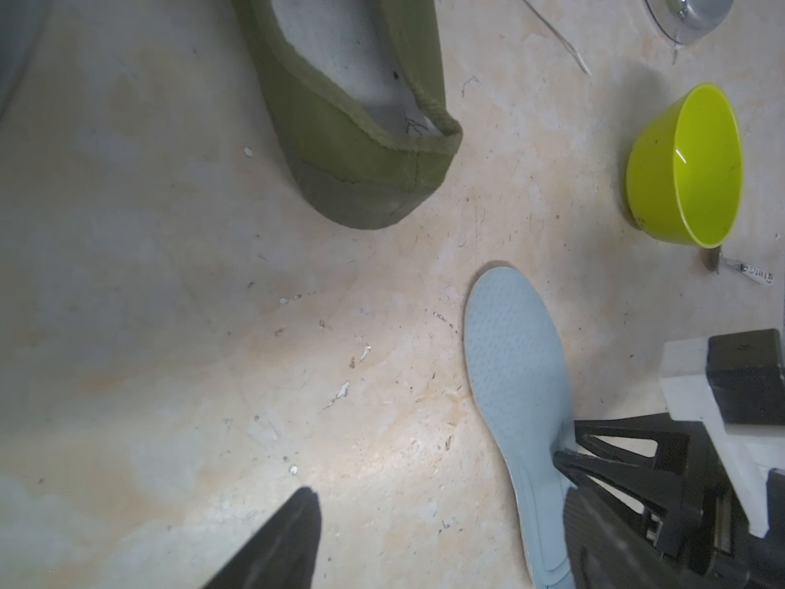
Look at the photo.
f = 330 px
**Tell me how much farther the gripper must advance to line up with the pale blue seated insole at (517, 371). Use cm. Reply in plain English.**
The approach depth from the fingertips to the pale blue seated insole at (517, 371) is about 12.4 cm.

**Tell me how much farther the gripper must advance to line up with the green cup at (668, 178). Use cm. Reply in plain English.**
The approach depth from the fingertips to the green cup at (668, 178) is about 18.2 cm.

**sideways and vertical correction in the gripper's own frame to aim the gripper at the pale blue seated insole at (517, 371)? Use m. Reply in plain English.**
To center the pale blue seated insole at (517, 371) on the tool axis, the gripper moves 0.062 m to the right and 0.053 m down.

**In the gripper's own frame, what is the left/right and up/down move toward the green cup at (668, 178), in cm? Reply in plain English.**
To line the gripper up with the green cup at (668, 178) in its own frame, it should move 16.8 cm to the right and 5.9 cm up.

